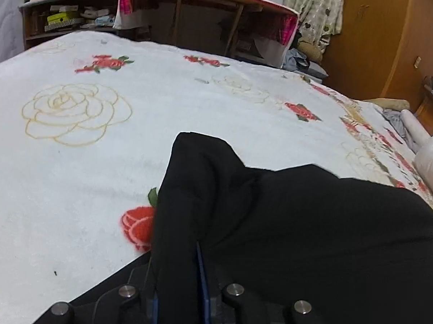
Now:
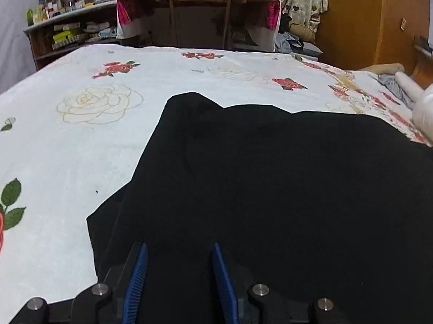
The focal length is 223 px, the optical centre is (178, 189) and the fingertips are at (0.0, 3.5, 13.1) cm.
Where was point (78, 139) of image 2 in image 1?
[40, 168]
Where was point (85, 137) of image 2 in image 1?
[49, 165]
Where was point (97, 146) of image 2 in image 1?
[63, 184]
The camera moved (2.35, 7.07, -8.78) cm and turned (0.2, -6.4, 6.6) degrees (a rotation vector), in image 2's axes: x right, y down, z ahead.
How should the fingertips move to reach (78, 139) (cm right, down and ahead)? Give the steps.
Same point in image 1: (40, 168)
Lens distortion: too large to triangulate
Depth ≈ 31.1 cm
Right of the camera ≈ -15.3 cm
Down from the camera ≈ -7.7 cm
Offset = (right, down, depth) − fingertips = (-15.3, -7.7, 31.1) − (0.0, 3.5, 13.1) = (-15.3, -11.2, 18.0) cm
Would closing now pinch that exact spot? no
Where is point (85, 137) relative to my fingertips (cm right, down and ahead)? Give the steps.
Same point in image 1: (49, 165)
Lens distortion: too large to triangulate
Depth ≈ 31.5 cm
Right of the camera ≈ -14.3 cm
Down from the camera ≈ -8.1 cm
Offset = (right, down, depth) − fingertips = (-14.3, -8.1, 31.5) − (0.0, 3.5, 13.1) = (-14.3, -11.6, 18.4) cm
Would closing now pinch that exact spot? no
